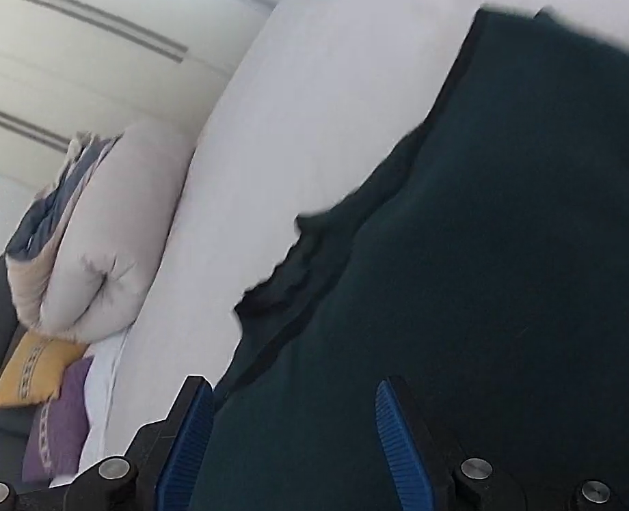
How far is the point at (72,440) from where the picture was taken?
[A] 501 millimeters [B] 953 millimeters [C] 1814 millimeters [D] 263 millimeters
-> B
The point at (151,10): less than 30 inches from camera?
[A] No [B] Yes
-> A
